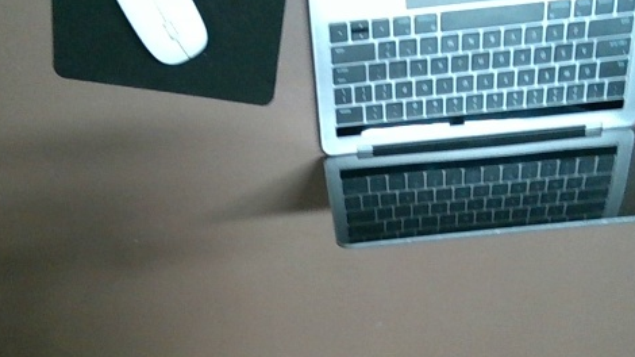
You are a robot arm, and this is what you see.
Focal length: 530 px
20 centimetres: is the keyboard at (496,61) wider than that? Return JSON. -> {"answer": false}
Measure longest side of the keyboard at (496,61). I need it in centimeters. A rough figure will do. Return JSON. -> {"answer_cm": 27}
